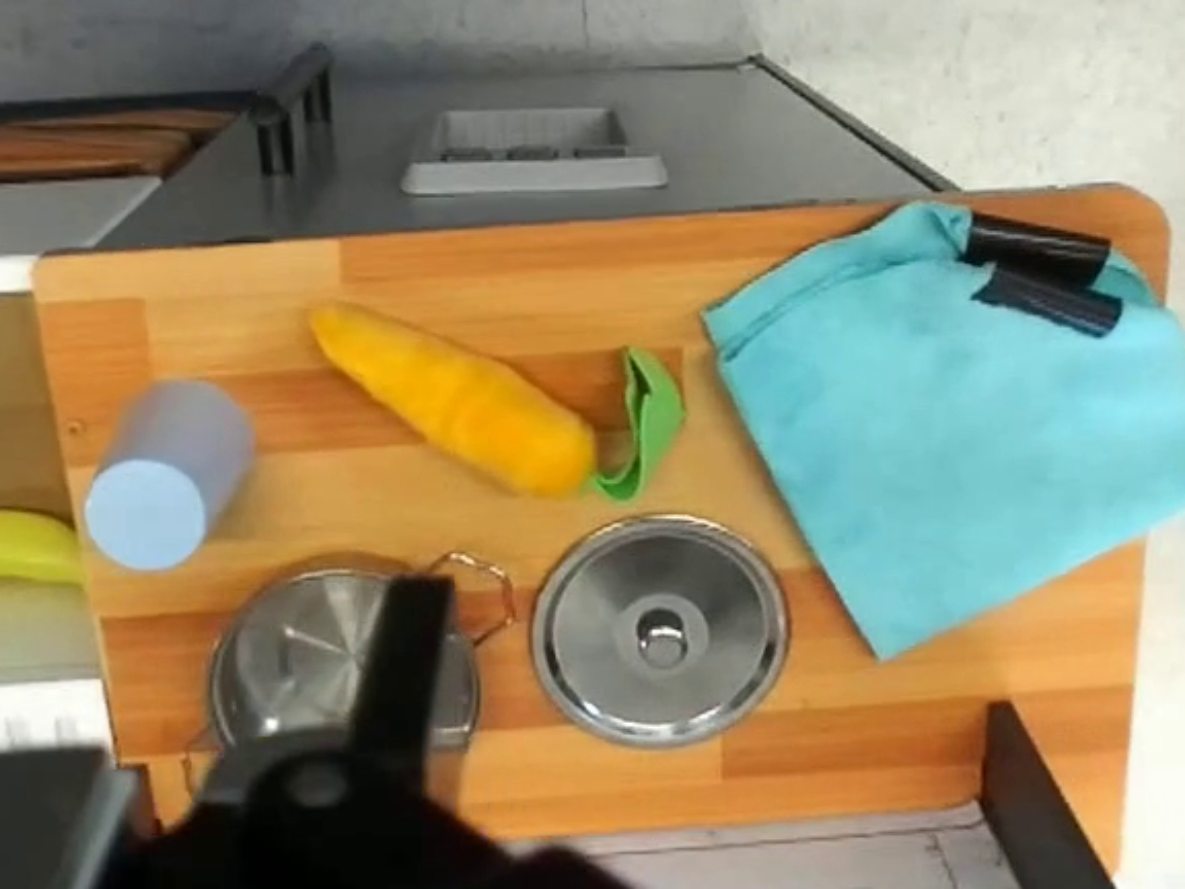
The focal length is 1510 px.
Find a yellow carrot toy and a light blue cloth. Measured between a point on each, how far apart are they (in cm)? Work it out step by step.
Yellow carrot toy: pixel (468, 402), depth ≈ 50.6 cm
Light blue cloth: pixel (980, 439), depth ≈ 54.1 cm
Difference in the image plane ≈ 18.0 cm
Depth difference = 54.1 − 50.6 = 3.5 cm
Total distance = √(difference in the image plane² + depth difference²) = √(18.0² + 3.5²) = 18.3 cm
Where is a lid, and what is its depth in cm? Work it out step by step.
Position in the image: (661, 634)
Edges: (534, 649), (785, 613)
Apparent span = √((785 − 534)² + (649 − 613)²) = 254 px
Real span ≈ 9.5 cm
Depth = focal length × real span / apparent span = 1510 × 9.5 / 254 = 56.5 cm
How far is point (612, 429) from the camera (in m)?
0.55
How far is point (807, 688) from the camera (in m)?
0.59
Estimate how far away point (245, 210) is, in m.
0.58
